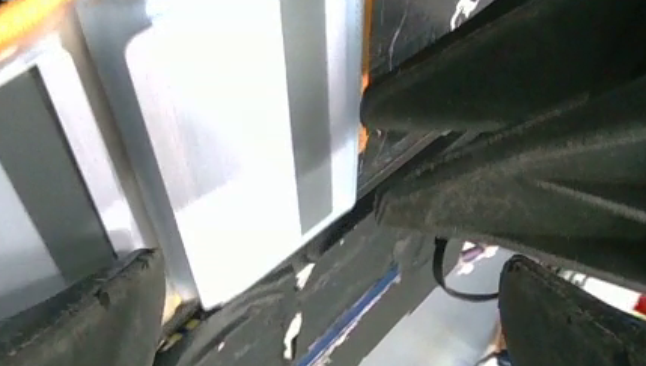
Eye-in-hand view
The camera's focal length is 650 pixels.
> Which of the surface at (392, 100) and the surface at (237, 196) is at the greater distance from the camera?
The surface at (392, 100).
> i need the depth for the surface at (326, 179)
182 mm.
> I need the actual distance from the surface at (8, 282) to the surface at (118, 172), not the on-screen one.
29 mm.
> Depth estimate for the surface at (15, 262), please.
119 mm.
> Would the surface at (118, 172) be farther from the viewpoint than the surface at (285, 201)?
No.
